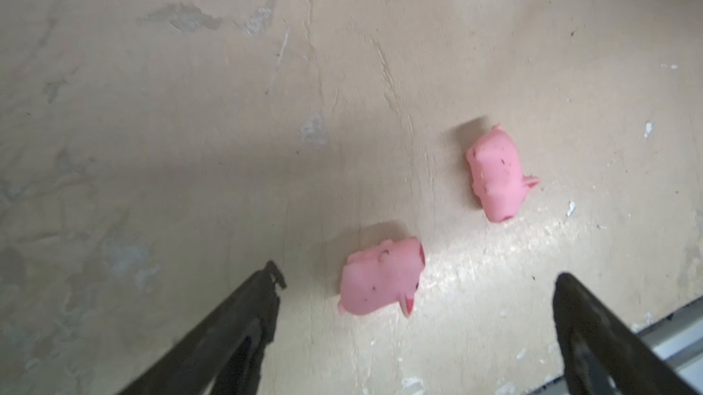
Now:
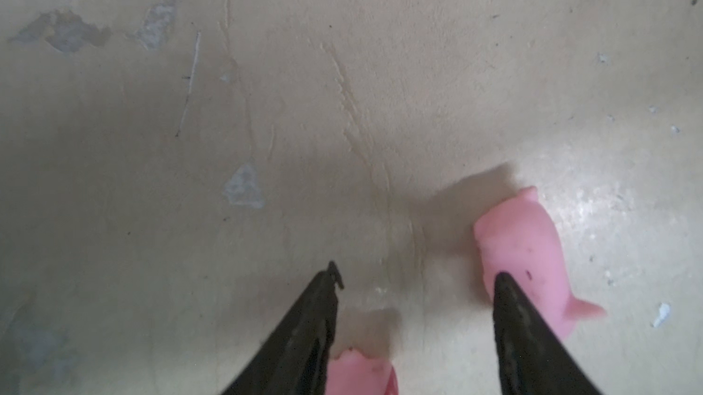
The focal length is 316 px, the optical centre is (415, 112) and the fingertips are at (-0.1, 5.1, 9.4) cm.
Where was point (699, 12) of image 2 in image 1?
[575, 40]
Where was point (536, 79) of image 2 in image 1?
[496, 68]
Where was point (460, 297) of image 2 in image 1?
[456, 202]
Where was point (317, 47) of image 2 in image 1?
[368, 41]
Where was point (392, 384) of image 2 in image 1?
[421, 252]
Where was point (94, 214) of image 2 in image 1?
[192, 148]
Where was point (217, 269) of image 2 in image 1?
[289, 188]
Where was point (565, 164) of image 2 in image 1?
[514, 117]
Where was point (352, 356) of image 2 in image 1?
[389, 241]
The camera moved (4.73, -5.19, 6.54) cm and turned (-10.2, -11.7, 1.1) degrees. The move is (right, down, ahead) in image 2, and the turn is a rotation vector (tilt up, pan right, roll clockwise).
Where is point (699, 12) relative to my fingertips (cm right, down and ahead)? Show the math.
Same point in image 1: (575, 40)
Lens distortion: small
Without the rotation = (575, 40) rotated by (10.2, 11.7, -1.1) degrees = (680, -43)
Shift in y = -43 - 12 = -55 px
Pixels from centre = -43 - 112 = -155 px
Depth = (focal length · move down - pixels from centre · move ahead) / shift = (316 · (-5.19) - (-155) · 6.54) / (-55) = (-1640.04 - (-1013.7)) / (-55) = -626.34 / (-55) = 11.4 cm
Right of the camera ≈ 10.3 cm
Down from the camera ≈ -3.4 cm
From the fingertips = (right, down, depth) - fingertips = (10.3, -3.4, 11.4) - (-0.1, 5.1, 9.4) = (10.4, -8.5, 2.0) cm
Between the fingers? no
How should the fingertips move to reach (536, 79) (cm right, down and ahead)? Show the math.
Same point in image 1: (496, 68)
Lens distortion: small
Without the rotation = (496, 68) rotated by (10.2, 11.7, -1.1) degrees = (574, 0)
Shift in y = 0 - 79 = -79 px
Pixels from centre = 0 - 112 = -112 px
Depth = (focal length · move down - pixels from centre · move ahead) / shift = (316 · (-5.19) - (-112) · 6.54) / (-79) = (-1640.04 - (-732.48)) / (-79) = -907.56 / (-79) = 11.5 cm
Right of the camera = (x - centre x) · depth / focal length = (536 - 415) · 11.5 / 316 = 4.4 cm
Down from the camera = (y - centre y) · depth / focal length = (79 - 112) · 11.5 / 316 = -1.2 cm
From the fingertips = (right, down, depth) - fingertips = (4.4, -1.2, 11.5) - (-0.1, 5.1, 9.4) = (4.5, -6.3, 2.1) cm
Between the fingers? no
